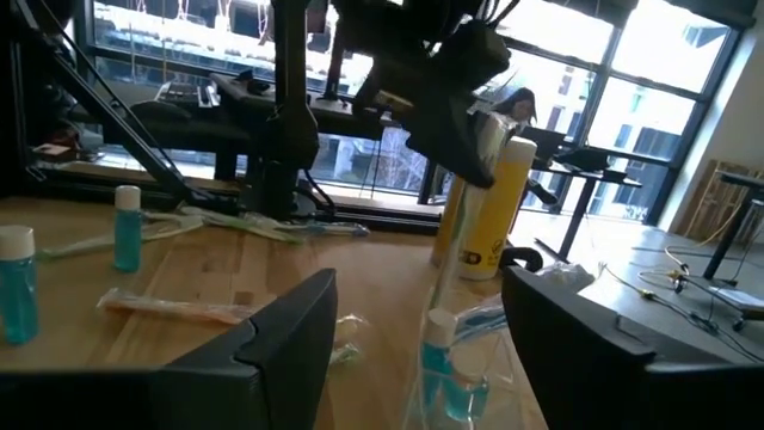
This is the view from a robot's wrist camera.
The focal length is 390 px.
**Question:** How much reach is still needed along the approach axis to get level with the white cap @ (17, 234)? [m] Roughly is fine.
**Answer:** The along-axis distance from the fingertips to the white cap @ (17, 234) works out to 0.16 m.

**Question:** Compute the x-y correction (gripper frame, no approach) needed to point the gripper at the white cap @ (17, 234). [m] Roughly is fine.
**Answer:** The in-plane displacement from the gripper axis to the white cap @ (17, 234) amounts to 0.29 m left and 0.06 m down.

